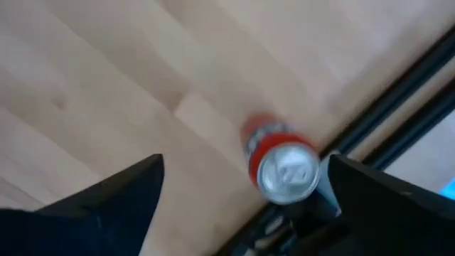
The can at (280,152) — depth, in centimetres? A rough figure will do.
~20 centimetres
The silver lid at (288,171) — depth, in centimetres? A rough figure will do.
~20 centimetres
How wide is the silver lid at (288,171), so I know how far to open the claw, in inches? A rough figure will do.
~2 inches
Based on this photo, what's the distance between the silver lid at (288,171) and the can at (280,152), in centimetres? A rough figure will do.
~2 centimetres
